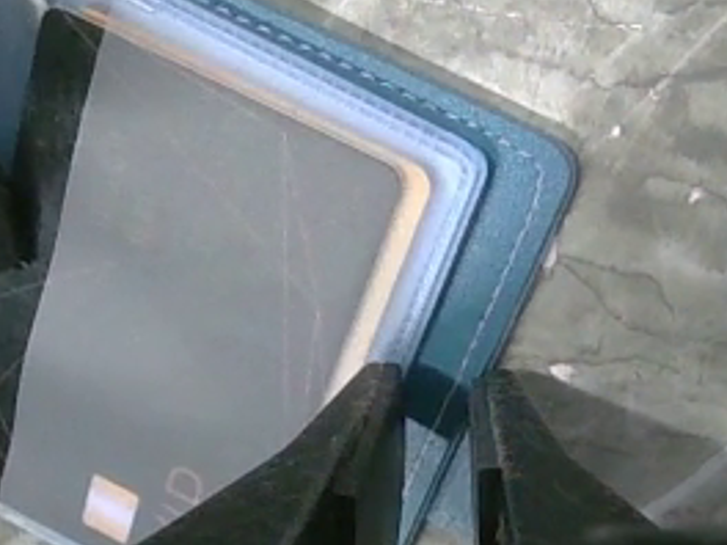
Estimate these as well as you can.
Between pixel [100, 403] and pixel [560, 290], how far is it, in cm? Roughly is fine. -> about 7 centimetres
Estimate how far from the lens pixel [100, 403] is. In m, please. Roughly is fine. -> about 0.17 metres
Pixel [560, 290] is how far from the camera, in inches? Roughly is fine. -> about 6 inches
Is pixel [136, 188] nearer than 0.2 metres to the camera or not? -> yes
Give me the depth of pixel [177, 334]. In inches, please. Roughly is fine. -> about 6 inches
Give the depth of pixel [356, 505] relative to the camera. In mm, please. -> about 102 millimetres
